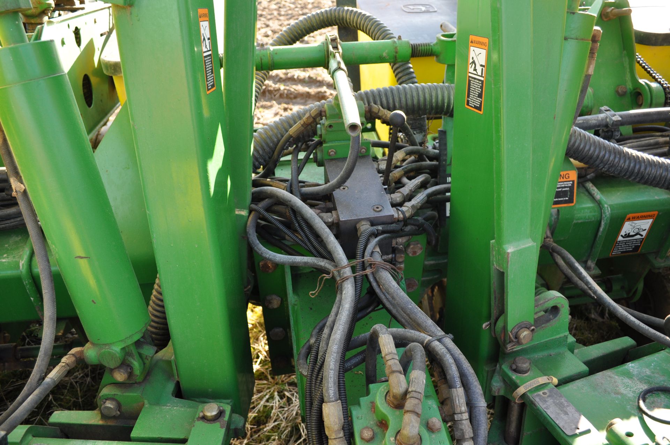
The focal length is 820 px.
<question>The metal plate with holes at x=563, y=412: how wide? Give it in centimetres.</question>
<answer>That'd be about 4 cm.</answer>
<question>What's the straight distance from the metal plate with holes at x=563, y=412 over to the green steel beam at x=322, y=55? Give it in centimetres.</question>
<answer>Roughly 95 cm.</answer>
<question>Check whether the width of the green steel beam at x=322, y=55 is under 5 cm. Return a boolean.</question>
<answer>False</answer>
<question>Tell me the actual length of the warning label with pictogram at x=206, y=50. Give it in centimetres.</question>
<answer>Approximately 14 cm.</answer>
<question>In this picture, how far from the camera is the green steel beam at x=322, y=55? Give it in centimetres.</question>
<answer>I'd estimate 187 cm.</answer>
<question>How far away does the metal plate with holes at x=563, y=412 sit from the point where this was shot? Give it in centimetres.</question>
<answer>The camera is 137 cm from the metal plate with holes at x=563, y=412.</answer>
